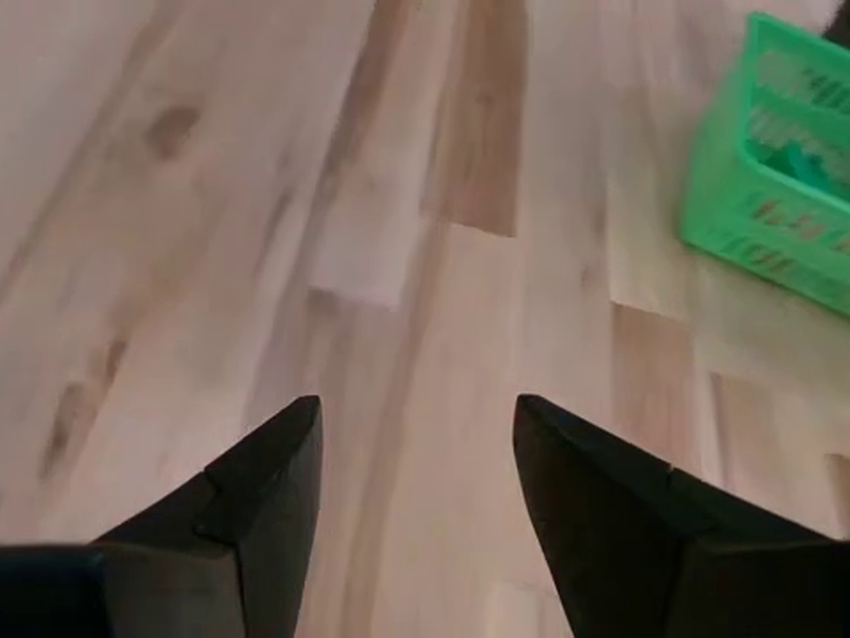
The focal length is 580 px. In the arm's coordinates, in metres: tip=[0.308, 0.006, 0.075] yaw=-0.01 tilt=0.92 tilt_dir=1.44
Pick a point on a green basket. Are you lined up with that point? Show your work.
Green basket: pixel (808, 94)
Spot straight below the gripper: (364, 519)
Gap right in the picture ≈ 0.211 m
Gap up in the picture ≈ 0.201 m
Picture right, in the arm's axes = (cos(yaw), sin(yaw)) = (cos(-0.01), sin(-0.01)) = (1.000, -0.010)
Picture up, in the arm's axes = (-sin(yaw), cos(yaw)) = (0.010, 1.000)
Move = gap right × picture right + gap up × picture up = 0.211 × (1.000, -0.010) + 0.201 × (0.010, 1.000) = (0.213, 0.199) m
Target = tip + move = (0.308, 0.006) + (0.213, 0.199) = (0.521, 0.205) m
Distance to move = √(0.213² + 0.199²) = 0.291 m
Lined up (within 0.02 m)? 0.291 ≥ 0.02, so no
